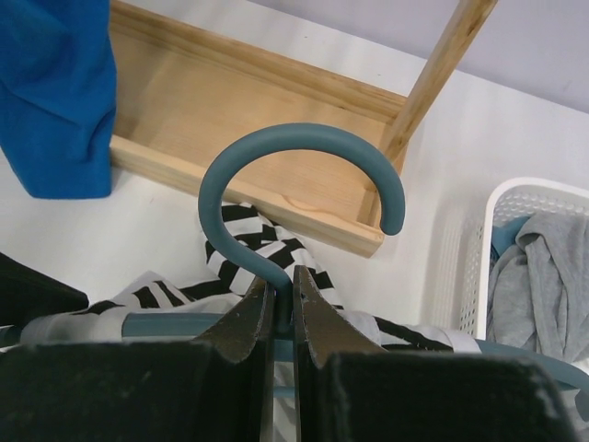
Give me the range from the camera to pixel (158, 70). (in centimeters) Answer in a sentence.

The distance between the camera and pixel (158, 70) comes out to 54.7 cm.

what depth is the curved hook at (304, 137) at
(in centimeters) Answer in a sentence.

The curved hook at (304, 137) lies at roughly 8.7 cm from the camera.

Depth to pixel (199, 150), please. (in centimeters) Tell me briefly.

The range from the camera to pixel (199, 150) is 49.5 cm.

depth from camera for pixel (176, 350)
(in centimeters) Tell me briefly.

Measured from the camera, pixel (176, 350) is 3.4 cm away.

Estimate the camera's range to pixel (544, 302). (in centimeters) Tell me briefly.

The depth of pixel (544, 302) is 38.5 cm.

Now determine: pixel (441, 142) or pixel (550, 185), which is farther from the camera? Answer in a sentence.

Of the pair pixel (441, 142) and pixel (550, 185), the one farther out is pixel (441, 142).

